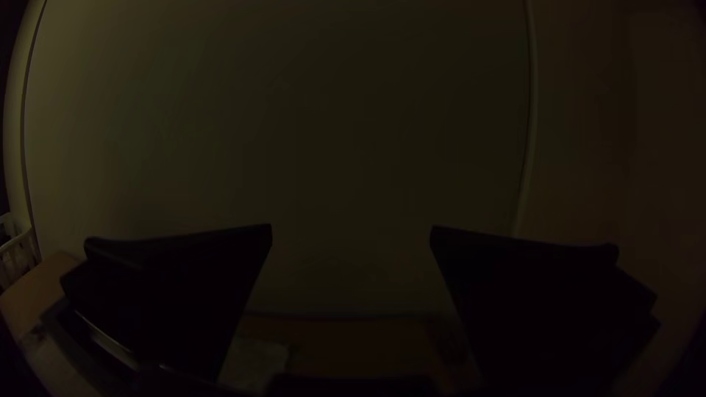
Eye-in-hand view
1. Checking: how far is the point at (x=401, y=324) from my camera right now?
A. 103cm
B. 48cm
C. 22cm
B
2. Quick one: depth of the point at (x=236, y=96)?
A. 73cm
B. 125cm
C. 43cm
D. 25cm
C
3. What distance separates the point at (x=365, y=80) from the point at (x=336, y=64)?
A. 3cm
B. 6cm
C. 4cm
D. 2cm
B
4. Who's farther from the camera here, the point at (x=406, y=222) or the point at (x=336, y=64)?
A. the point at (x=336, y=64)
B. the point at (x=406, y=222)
B
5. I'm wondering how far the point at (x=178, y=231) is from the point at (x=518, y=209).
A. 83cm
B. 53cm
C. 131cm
A
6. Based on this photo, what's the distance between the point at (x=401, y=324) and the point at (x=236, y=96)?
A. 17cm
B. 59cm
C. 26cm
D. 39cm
B
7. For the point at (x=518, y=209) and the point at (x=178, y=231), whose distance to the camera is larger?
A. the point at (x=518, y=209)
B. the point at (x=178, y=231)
A
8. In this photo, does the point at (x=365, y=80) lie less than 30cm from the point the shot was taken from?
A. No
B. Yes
A
